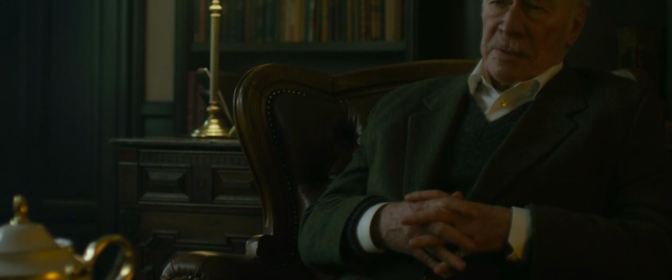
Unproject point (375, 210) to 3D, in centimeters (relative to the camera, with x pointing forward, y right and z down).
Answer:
(177, 7, 12)

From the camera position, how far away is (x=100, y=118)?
14.0 feet

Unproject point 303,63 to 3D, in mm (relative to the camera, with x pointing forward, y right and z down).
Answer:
(4057, -127, -299)

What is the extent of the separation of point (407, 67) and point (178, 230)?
1.09 meters

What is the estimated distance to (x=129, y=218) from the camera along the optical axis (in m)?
3.15

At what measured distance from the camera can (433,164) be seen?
183 cm

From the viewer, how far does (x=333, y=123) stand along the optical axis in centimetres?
225

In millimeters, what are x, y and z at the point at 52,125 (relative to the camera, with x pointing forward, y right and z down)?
(4376, -1188, -61)

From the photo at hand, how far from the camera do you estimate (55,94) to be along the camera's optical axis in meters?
4.35

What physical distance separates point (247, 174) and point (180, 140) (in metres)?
0.23

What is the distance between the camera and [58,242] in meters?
1.24

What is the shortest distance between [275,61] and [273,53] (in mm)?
33

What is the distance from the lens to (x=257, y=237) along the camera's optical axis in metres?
2.04

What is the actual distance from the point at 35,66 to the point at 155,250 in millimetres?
1555

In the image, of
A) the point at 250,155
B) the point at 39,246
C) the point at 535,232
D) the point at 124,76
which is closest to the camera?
the point at 39,246

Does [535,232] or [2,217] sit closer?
[535,232]

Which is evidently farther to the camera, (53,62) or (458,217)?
(53,62)

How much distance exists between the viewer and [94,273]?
4.33m

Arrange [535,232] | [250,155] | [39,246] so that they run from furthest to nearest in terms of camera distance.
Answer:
[250,155]
[535,232]
[39,246]

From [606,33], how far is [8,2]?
244 cm

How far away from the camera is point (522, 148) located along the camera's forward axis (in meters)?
1.75

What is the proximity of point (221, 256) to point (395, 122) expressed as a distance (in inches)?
15.8

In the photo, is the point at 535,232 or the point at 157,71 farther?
the point at 157,71
